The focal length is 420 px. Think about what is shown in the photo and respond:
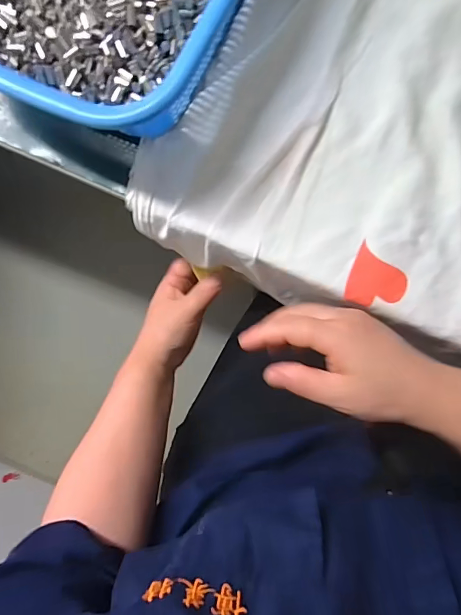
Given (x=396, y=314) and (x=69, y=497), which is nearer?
(x=396, y=314)

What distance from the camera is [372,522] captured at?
0.24 meters

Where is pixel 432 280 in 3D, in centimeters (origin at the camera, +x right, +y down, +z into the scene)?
(14.6, -1.9, 29.7)

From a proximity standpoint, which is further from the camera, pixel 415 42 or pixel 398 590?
pixel 415 42

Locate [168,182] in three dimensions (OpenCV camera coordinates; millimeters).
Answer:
(-43, -87, 302)

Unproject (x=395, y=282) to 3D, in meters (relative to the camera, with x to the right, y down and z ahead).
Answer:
(0.119, -0.017, 0.297)

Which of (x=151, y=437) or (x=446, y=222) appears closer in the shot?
(x=446, y=222)

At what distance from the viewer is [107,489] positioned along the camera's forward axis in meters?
0.34

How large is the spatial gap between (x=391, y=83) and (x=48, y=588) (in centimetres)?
40.2

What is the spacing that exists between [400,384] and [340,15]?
25.2 cm

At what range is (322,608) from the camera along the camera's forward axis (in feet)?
0.61

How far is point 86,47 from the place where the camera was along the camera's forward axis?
0.28 metres

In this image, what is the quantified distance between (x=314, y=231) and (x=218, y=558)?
0.21 meters

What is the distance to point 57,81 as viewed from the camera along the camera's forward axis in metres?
0.29

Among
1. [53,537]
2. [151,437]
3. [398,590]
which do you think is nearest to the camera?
[398,590]

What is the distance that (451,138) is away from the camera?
0.29 metres

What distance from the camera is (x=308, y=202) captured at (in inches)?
11.91

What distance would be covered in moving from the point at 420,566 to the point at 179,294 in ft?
0.97

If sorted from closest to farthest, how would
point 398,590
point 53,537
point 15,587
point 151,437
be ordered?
point 398,590 → point 15,587 → point 53,537 → point 151,437

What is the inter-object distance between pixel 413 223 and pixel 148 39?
0.710ft

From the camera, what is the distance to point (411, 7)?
291 mm

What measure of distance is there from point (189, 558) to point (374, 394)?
144mm

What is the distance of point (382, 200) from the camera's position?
29.8cm
